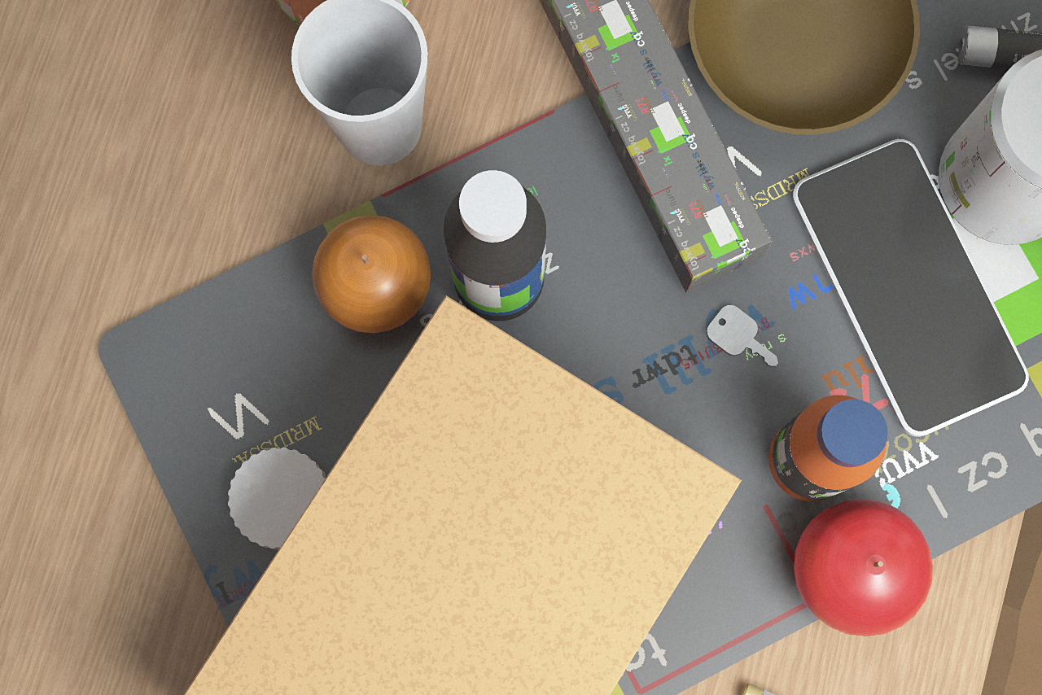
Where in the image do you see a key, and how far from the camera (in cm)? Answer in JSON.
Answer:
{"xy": [737, 334], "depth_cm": 87.0}

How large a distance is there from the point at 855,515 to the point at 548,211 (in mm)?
231

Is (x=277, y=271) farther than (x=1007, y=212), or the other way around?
(x=277, y=271)

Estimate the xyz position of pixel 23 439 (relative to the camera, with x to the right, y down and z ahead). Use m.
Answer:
(-0.264, 0.049, 0.869)

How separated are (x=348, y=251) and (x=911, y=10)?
32.6cm

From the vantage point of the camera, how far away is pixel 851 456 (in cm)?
74.3

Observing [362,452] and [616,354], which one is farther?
[616,354]

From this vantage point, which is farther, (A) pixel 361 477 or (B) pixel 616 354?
(B) pixel 616 354

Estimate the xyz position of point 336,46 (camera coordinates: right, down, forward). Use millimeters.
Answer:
(-94, -154, 835)

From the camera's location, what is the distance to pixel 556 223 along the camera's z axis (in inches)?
34.84

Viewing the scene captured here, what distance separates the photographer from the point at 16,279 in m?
0.884

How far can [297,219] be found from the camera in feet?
2.916

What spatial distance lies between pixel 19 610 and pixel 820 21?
533 mm

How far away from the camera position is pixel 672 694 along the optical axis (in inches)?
33.13

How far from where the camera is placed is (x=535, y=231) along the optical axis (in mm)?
762

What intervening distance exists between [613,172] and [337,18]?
176 millimetres

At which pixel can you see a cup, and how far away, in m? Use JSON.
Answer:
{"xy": [365, 75], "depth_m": 0.879}

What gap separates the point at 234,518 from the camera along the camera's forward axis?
0.843 m

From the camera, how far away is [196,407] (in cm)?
86.8
